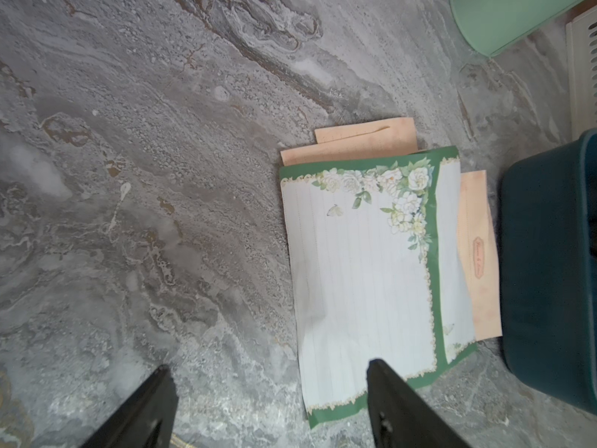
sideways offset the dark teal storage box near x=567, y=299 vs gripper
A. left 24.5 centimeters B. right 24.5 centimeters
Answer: B
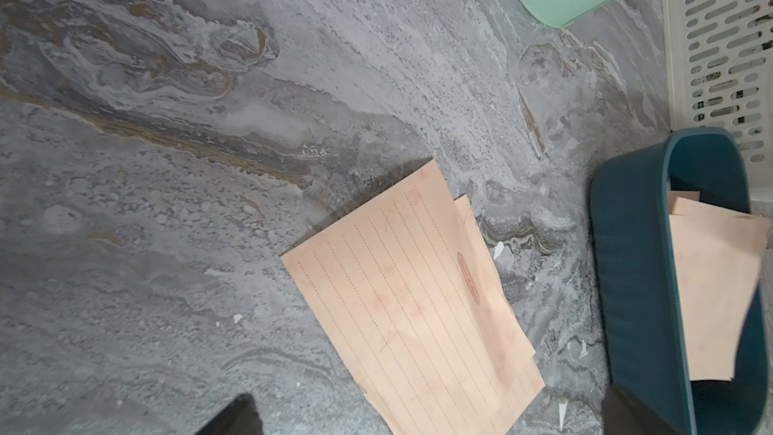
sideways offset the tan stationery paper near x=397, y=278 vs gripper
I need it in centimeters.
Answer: left 2.0 centimeters
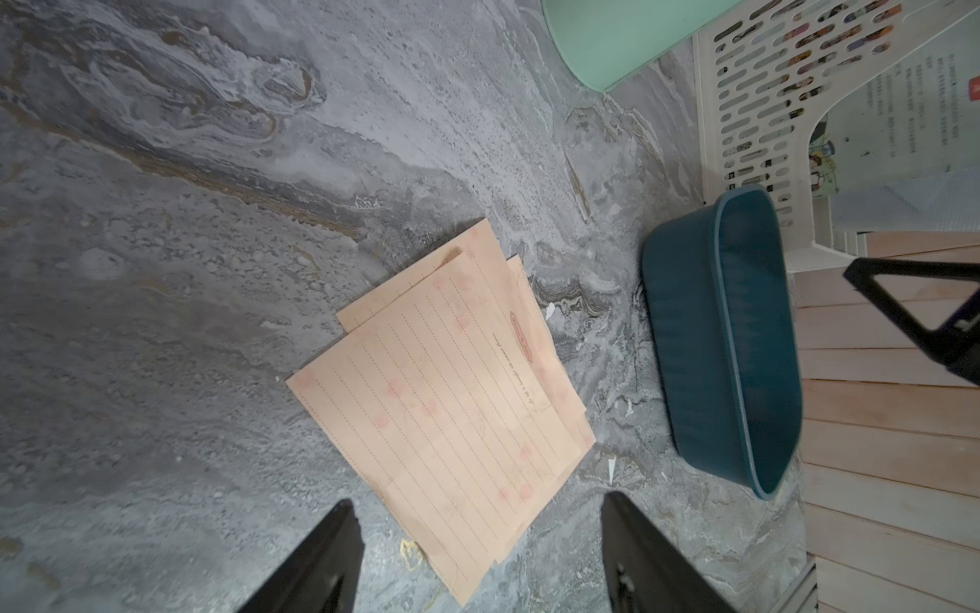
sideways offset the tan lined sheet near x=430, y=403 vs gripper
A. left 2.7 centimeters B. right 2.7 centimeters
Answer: A
